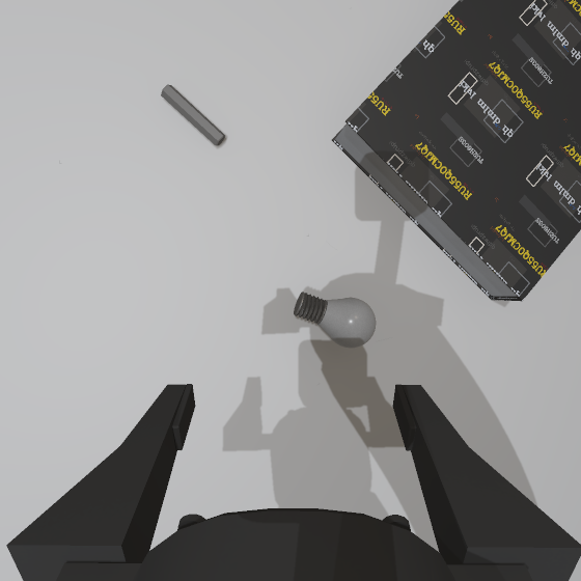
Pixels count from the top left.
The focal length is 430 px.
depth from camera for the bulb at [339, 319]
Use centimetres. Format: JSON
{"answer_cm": 26.7}
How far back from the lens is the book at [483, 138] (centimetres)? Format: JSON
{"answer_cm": 27.8}
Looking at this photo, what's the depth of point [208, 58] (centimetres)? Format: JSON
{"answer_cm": 28.2}
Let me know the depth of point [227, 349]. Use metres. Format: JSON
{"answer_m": 0.284}
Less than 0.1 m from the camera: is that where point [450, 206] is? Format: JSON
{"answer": false}
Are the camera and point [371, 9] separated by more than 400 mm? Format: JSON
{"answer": false}
